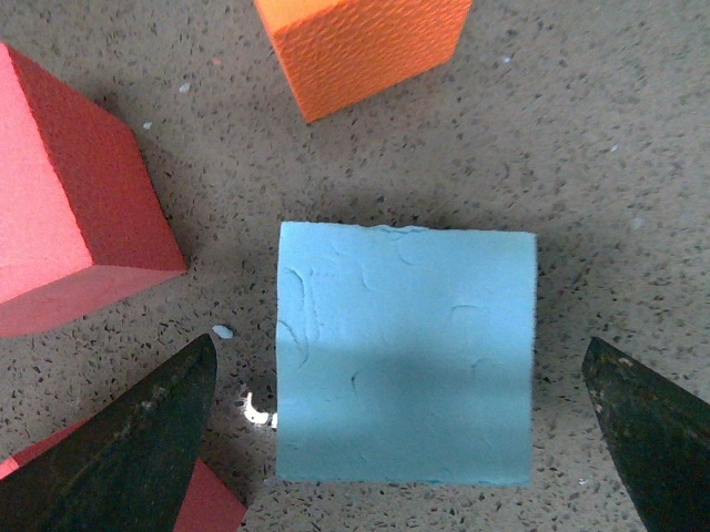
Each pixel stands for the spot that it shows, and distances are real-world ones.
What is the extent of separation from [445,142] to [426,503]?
0.129 meters

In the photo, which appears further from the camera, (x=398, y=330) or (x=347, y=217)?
(x=347, y=217)

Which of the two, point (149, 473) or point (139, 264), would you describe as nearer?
point (149, 473)

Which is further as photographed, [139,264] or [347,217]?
[347,217]

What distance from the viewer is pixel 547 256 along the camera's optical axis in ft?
0.519

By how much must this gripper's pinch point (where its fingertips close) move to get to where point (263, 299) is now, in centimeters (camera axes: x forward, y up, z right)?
(5.4, 0.9, -4.2)

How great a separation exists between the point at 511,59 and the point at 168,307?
0.154 m

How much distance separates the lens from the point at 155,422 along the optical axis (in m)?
0.073

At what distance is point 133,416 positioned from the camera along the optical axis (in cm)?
7.1

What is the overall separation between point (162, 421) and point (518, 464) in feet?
0.237

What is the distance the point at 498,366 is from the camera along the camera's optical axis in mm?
95

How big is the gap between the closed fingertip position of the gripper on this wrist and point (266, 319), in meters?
0.067

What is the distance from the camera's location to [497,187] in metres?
0.160

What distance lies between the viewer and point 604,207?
16.0 cm

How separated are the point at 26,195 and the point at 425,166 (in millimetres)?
119

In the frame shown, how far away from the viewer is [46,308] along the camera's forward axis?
119 millimetres

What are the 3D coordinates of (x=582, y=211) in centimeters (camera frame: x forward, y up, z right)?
(15.9, 2.2, 8.3)

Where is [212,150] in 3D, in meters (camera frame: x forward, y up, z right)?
(0.158, 0.044, -0.051)

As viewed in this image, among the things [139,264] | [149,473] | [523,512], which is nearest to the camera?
[149,473]

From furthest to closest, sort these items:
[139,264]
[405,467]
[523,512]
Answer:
[523,512]
[139,264]
[405,467]

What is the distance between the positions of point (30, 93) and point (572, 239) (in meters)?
0.166

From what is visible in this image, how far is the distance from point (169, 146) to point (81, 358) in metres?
0.081

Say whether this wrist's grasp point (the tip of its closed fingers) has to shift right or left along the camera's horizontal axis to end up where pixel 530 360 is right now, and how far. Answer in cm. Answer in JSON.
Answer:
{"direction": "right", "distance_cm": 2.7}

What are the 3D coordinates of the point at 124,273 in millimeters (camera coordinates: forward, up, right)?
(118, 0, -62)

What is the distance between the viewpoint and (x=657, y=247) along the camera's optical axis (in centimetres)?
15.9

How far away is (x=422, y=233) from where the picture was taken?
0.097 metres

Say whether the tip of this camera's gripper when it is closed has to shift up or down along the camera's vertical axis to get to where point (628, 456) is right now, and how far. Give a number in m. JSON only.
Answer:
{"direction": "down", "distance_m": 0.018}
